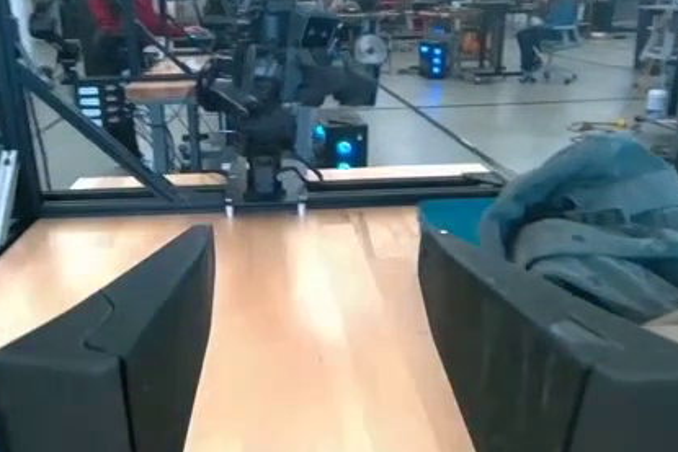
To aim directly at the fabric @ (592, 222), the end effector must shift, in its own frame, down.
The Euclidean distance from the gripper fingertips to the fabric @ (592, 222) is 15 inches.
